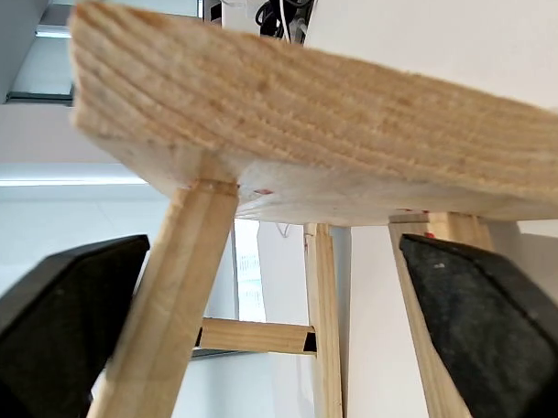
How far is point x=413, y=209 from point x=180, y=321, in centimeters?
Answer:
The 3D distance between point x=413, y=209 and point x=180, y=321 comes to 8.1 centimeters.
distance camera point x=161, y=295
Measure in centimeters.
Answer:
Point x=161, y=295 has a depth from the camera of 6.2 centimeters.
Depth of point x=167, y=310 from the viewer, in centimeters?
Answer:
The distance between the lens and point x=167, y=310 is 6.1 centimeters.
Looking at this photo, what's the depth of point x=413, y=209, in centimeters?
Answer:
The estimated depth of point x=413, y=209 from the camera is 9.6 centimeters.
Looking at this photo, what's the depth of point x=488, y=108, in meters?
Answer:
The z-distance from the camera to point x=488, y=108 is 0.066 meters.
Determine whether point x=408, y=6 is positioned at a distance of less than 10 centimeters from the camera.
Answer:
No
